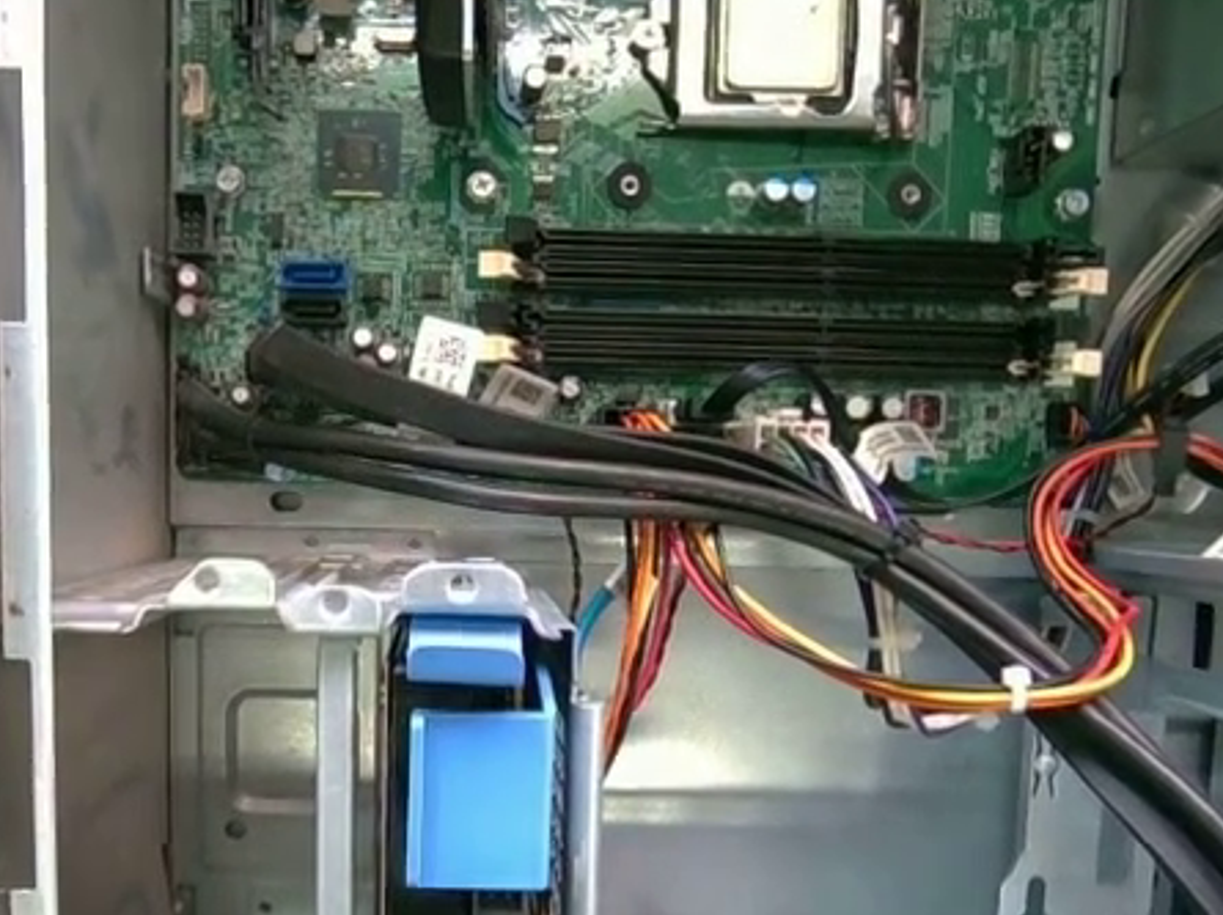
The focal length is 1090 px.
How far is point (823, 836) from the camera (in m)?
0.321
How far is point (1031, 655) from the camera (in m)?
0.221
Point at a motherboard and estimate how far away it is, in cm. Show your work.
Position in the image: (567, 168)
Edge pixels: (174, 208), (1089, 208)
Size in the image = 1089 − 174 = 915 px
Actual size ≈ 24.1 cm
Depth = focal length × actual size ÷ size in the image = 1090 × 24.1 ÷ 915 = 28.7 cm
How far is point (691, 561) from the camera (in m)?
0.237
